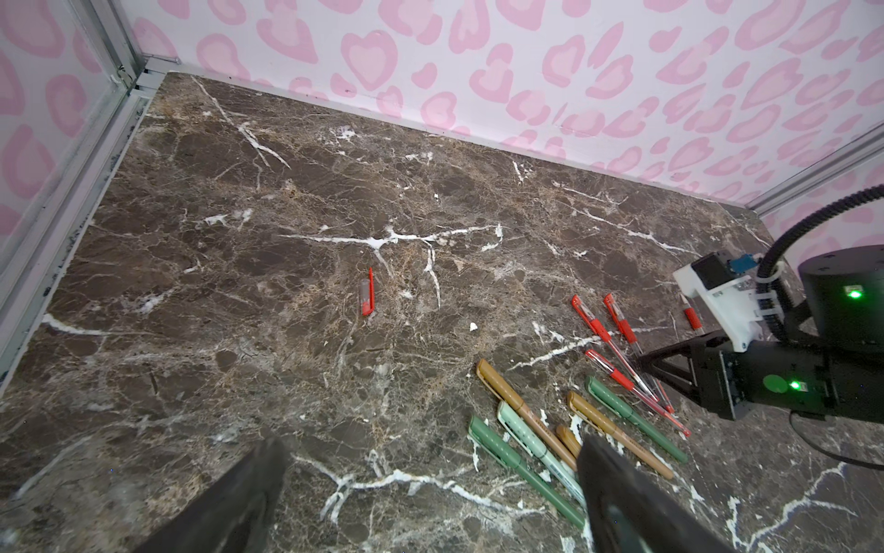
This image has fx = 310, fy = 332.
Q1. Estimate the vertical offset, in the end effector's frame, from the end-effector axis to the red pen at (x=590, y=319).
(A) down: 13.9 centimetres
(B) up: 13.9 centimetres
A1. A

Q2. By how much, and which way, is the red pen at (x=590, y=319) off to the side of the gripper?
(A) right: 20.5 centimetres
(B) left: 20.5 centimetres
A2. A

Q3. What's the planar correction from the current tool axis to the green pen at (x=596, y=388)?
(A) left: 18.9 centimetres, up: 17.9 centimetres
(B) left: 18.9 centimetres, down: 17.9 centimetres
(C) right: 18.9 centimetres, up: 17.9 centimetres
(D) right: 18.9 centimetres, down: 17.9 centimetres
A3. D

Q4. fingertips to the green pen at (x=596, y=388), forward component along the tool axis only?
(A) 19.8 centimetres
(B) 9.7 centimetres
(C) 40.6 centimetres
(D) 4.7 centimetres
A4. A

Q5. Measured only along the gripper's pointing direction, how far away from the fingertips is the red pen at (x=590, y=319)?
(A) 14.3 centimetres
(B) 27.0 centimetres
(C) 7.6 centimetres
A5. B

